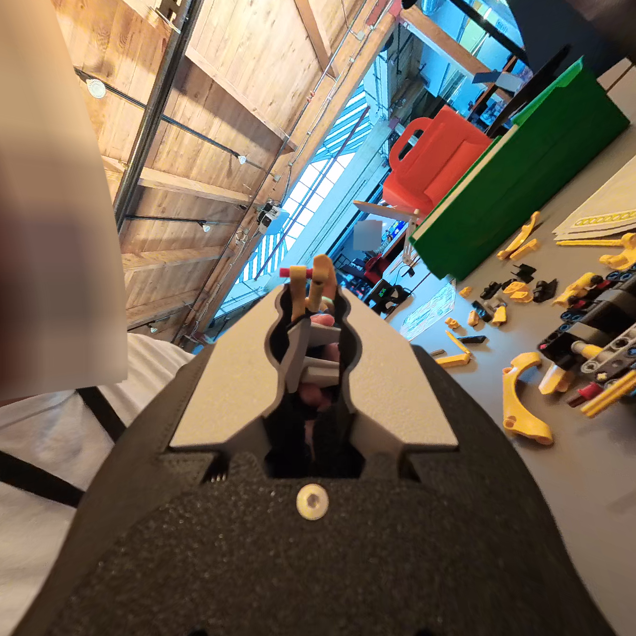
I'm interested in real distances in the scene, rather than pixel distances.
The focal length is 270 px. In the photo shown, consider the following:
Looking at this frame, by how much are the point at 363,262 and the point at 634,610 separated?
171.71 inches

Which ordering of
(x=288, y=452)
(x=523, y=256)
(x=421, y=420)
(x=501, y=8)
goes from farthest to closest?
(x=501, y=8) > (x=523, y=256) > (x=288, y=452) > (x=421, y=420)

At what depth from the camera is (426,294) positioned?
0.565 meters

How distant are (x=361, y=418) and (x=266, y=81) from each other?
487.7 cm

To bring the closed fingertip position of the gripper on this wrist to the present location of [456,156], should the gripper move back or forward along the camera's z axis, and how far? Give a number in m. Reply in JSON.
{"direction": "forward", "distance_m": 0.704}

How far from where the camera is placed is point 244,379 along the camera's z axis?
8.0cm

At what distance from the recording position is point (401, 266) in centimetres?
125.8

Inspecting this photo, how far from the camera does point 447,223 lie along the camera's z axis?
1.353 ft

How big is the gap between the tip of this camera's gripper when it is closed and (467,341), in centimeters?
21.8

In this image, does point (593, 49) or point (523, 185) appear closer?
point (523, 185)

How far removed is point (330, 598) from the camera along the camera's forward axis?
1.54 inches

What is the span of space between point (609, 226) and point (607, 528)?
0.240 metres

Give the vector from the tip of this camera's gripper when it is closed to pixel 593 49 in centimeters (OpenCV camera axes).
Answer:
(79.3, -75.8, 61.5)

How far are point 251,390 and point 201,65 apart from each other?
3.549 m

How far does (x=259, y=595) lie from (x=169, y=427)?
0.042 m

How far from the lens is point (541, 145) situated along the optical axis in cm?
35.5

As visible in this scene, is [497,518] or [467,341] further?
[467,341]

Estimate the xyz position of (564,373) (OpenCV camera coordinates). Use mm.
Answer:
(150, 34, 162)

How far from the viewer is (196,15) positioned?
6.654 feet

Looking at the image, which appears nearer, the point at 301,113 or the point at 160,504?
the point at 160,504

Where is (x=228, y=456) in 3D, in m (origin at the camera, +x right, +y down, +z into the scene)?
(-0.021, 0.033, 0.063)

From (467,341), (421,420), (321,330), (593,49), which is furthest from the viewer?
(593,49)

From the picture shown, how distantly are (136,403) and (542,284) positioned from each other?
448mm

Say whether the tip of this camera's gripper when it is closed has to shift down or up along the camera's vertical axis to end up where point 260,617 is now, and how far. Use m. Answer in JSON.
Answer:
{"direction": "down", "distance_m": 0.057}

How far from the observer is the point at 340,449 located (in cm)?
11.8

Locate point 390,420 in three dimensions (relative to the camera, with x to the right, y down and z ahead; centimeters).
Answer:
(1.9, 2.6, 6.8)

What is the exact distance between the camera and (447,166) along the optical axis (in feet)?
2.847
